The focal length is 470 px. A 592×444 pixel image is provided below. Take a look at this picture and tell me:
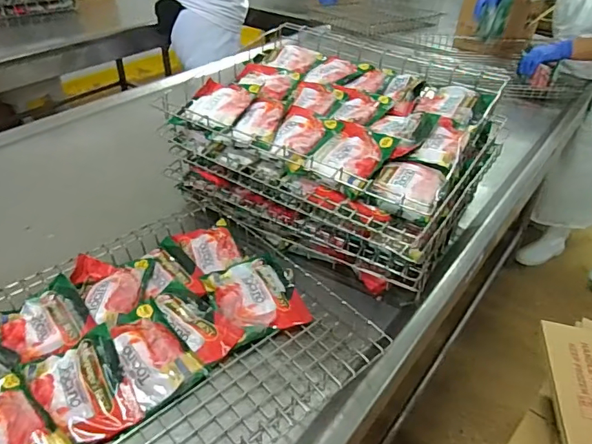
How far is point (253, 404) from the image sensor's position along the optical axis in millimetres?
600

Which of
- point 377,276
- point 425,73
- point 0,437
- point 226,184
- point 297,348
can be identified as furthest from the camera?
point 425,73

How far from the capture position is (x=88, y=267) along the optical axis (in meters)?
0.734

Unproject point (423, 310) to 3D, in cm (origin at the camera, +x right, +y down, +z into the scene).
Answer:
(19.7, 13.7, 72.3)

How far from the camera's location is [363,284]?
77.0 centimetres

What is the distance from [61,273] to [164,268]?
14.9cm

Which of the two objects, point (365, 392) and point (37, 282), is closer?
point (365, 392)

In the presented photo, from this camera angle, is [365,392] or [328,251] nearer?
[365,392]

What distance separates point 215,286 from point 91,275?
0.636 feet

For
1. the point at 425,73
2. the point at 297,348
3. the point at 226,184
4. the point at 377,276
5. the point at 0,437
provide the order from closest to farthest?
the point at 0,437, the point at 297,348, the point at 377,276, the point at 226,184, the point at 425,73

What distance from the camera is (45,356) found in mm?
625

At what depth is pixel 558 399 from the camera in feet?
2.642

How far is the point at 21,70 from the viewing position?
1.692 metres

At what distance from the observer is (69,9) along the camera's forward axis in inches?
87.66

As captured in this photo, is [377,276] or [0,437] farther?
[377,276]

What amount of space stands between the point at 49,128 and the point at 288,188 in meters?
0.862

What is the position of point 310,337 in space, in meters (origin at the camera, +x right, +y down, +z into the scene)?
(0.021, 0.167, 0.681)

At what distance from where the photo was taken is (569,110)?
1293 mm

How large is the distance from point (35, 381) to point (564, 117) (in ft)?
4.404

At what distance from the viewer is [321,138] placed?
2.596ft

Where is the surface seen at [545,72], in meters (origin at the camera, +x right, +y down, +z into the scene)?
(0.758, -0.455, 1.417)

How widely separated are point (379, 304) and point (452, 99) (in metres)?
0.419

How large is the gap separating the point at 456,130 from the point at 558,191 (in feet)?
3.754
